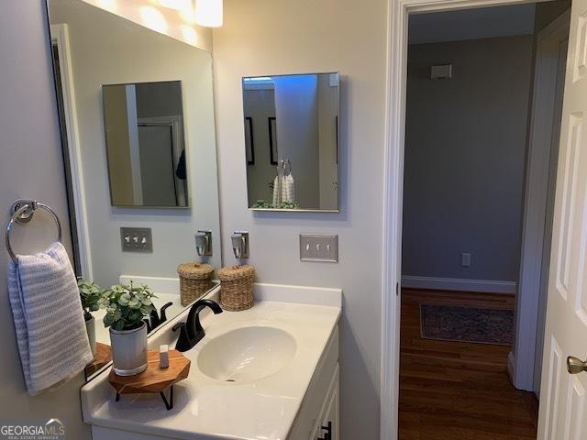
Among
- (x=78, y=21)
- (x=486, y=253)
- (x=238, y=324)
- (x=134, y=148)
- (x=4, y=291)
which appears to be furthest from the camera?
(x=486, y=253)

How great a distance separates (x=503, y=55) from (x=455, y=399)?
301cm

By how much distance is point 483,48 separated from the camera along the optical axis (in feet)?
12.8

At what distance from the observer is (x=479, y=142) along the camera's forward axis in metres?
4.07

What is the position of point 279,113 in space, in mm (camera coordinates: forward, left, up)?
(1737, 57, 428)

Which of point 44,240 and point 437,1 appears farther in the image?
point 437,1

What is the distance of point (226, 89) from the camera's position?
5.81 feet

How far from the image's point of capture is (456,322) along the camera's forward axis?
365 cm

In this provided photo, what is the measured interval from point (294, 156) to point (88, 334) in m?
1.00

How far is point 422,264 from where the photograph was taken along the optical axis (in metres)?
4.45

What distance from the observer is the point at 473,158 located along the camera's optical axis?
4.11 m

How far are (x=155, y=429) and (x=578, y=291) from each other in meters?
1.19

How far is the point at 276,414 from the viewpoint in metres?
1.11

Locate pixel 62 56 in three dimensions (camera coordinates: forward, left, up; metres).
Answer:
(1.08, 0.57, 0.41)

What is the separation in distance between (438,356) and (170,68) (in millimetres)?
2591

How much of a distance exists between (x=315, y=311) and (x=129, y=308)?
0.85 m

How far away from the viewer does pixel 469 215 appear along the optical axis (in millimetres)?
4211

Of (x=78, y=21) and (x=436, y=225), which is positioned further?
(x=436, y=225)

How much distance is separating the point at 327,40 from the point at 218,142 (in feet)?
1.95

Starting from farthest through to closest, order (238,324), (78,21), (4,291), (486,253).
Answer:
(486,253), (238,324), (78,21), (4,291)

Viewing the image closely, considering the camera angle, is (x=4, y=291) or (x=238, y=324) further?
(x=238, y=324)

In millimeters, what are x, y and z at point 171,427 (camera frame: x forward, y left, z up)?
(1078, 302, -516)

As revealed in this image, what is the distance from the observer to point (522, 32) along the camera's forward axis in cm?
374
